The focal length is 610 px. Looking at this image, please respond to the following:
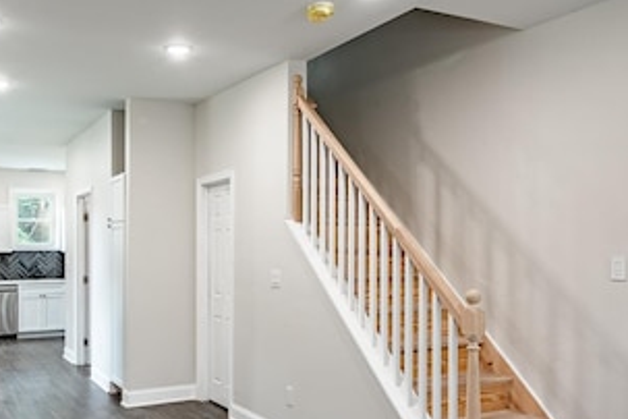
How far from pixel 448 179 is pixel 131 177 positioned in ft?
8.66

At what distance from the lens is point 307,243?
4.07m

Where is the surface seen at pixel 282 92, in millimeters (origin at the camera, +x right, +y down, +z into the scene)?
(-241, -807, 4364)

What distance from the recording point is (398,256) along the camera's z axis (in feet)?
10.8

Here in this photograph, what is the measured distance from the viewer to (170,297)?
17.4ft

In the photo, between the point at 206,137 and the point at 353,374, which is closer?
the point at 353,374

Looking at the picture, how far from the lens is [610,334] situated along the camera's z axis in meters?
3.37

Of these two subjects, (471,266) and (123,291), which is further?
(123,291)

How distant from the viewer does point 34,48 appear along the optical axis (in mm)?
3880

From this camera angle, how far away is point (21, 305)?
881 centimetres

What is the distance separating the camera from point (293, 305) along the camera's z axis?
13.6ft

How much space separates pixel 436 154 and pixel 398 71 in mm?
789

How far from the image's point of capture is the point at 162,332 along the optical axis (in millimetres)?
5223

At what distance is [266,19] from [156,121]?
212 cm

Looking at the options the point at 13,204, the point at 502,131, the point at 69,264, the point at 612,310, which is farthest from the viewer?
the point at 13,204

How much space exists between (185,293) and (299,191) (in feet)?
5.75

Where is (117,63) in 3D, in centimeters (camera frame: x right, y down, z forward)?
(-140, -102, 425)

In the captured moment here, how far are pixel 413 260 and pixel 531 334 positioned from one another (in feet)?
3.40

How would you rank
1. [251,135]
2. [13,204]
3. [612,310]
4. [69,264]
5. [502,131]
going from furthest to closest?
1. [13,204]
2. [69,264]
3. [251,135]
4. [502,131]
5. [612,310]

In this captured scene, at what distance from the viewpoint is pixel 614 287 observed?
3376mm

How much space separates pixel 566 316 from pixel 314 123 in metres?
1.91

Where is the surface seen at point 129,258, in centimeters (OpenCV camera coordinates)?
(-161, 43, 513)
